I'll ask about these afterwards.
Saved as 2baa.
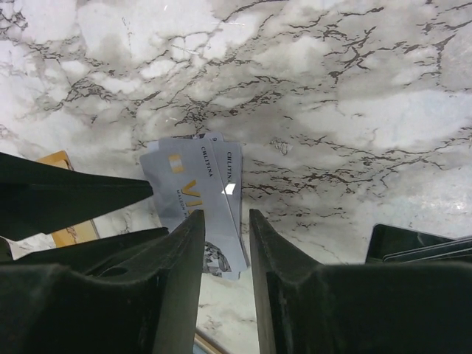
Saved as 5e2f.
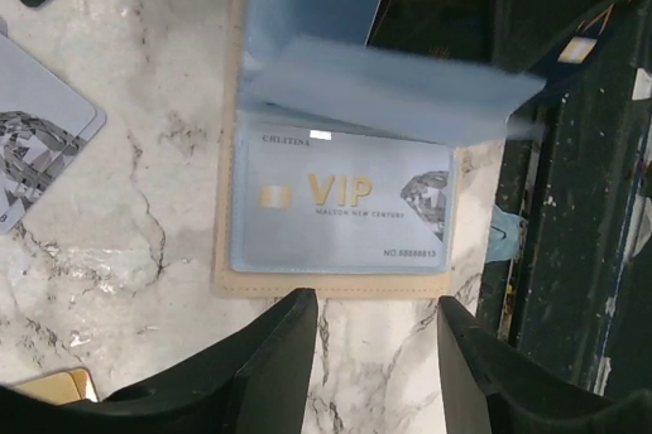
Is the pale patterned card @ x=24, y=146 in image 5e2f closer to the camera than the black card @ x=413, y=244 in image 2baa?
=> No.
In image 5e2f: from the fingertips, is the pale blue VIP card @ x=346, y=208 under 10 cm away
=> Yes.
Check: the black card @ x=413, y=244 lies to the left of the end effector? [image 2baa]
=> No.
